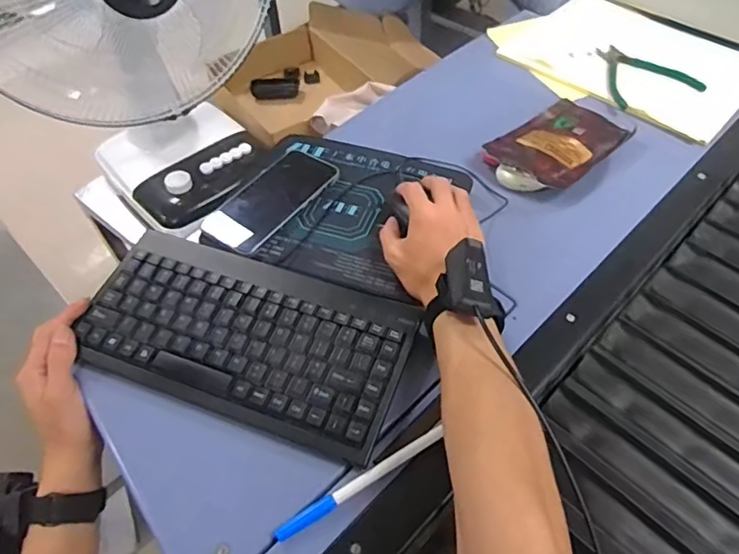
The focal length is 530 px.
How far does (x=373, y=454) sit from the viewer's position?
42.2cm

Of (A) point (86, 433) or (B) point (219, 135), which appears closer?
(A) point (86, 433)

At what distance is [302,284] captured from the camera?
1.615 feet

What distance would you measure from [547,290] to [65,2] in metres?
0.735

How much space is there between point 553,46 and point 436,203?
430mm

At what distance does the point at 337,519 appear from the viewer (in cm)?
39.0

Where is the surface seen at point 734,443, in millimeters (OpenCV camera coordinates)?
(299, 136, 436)

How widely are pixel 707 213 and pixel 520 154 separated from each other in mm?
213

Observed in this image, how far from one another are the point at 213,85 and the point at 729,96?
787 millimetres

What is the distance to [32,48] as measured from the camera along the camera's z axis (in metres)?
0.738

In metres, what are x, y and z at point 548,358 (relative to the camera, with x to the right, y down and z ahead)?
(0.162, 0.074, 0.481)

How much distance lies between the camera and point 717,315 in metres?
0.517

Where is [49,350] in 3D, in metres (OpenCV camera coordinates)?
(-0.274, 0.063, 0.457)

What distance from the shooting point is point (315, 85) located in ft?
4.015

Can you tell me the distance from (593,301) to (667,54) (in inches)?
18.33

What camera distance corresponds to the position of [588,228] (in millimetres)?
578

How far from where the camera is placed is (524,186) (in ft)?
2.093

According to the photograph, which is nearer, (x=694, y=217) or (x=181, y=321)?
(x=181, y=321)

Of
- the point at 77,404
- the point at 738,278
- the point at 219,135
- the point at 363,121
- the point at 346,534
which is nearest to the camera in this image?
the point at 346,534

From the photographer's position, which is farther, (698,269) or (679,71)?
(679,71)

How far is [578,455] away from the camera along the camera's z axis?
43.1cm

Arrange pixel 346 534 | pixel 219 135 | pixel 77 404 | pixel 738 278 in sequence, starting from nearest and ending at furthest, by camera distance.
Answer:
pixel 346 534, pixel 77 404, pixel 738 278, pixel 219 135

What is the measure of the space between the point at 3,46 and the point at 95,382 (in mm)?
536
